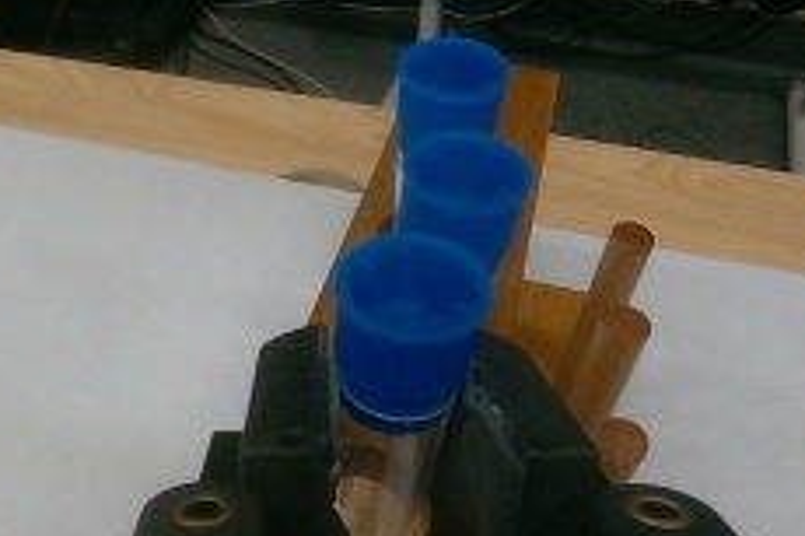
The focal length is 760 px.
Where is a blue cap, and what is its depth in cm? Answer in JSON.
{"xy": [411, 282], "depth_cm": 7.5}
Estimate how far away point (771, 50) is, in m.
1.679
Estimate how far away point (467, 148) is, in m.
0.081
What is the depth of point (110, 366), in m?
0.241
